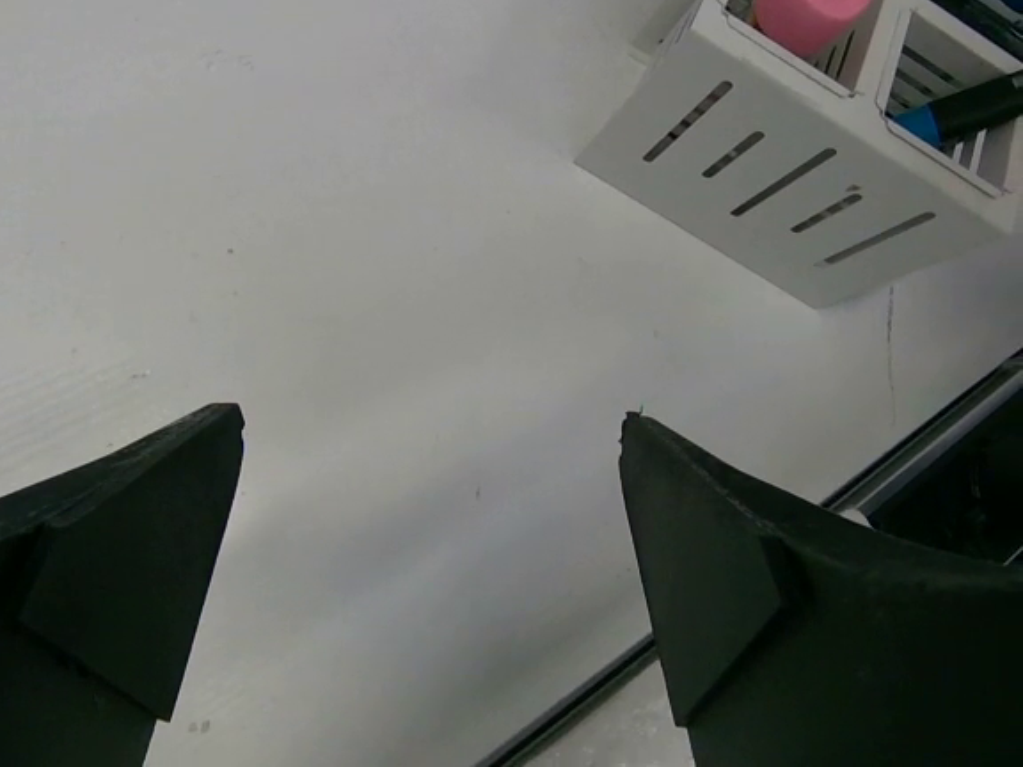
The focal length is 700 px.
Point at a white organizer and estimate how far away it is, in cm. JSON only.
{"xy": [771, 155], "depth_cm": 35.4}
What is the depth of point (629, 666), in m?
0.358
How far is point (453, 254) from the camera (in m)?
0.391
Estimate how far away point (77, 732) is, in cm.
8.8
